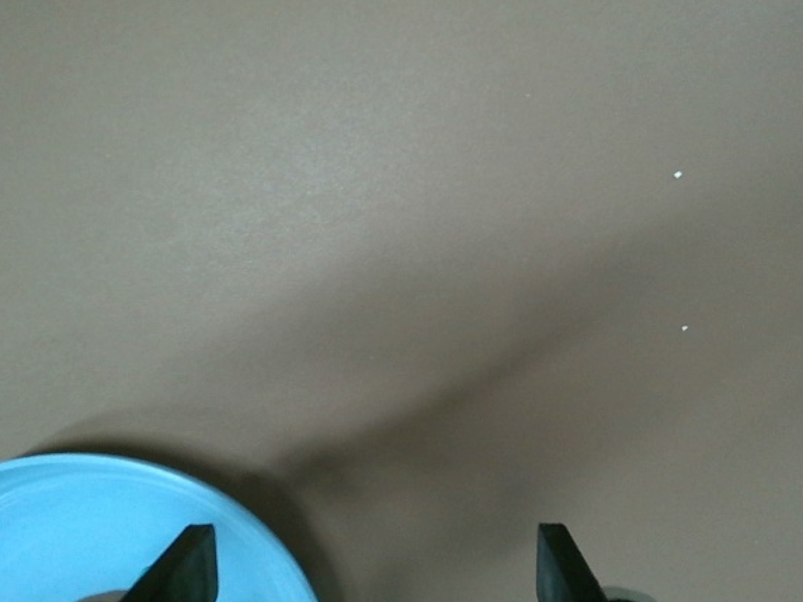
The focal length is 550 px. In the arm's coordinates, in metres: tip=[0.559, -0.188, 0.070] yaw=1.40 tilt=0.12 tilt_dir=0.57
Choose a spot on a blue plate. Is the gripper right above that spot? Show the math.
Blue plate: pixel (58, 528)
Going straight down, the gripper lands at: (375, 439)
Error right in the image: about -0.134 m
Error up in the image: about -0.029 m
Image right, in the arm's axes = (cos(yaw), sin(yaw)) = (cos(1.40), sin(1.40)) = (0.170, 0.985)
Image up, in the arm's axes = (-sin(yaw), cos(yaw)) = (-0.985, 0.170)
Move = error right * image right + error up * image up = -0.134 * (0.170, 0.985) + (-0.029) * (-0.985, 0.170) = (0.006, -0.137) m
Goal = tip + move = (0.559, -0.188) + (0.006, -0.137) = (0.565, -0.325) m
Length of the move = sqrt(0.006^2 + (-0.137)^2) = 0.137 m
Lined up (within 0.02 m)? 0.137 >= 0.02, so no
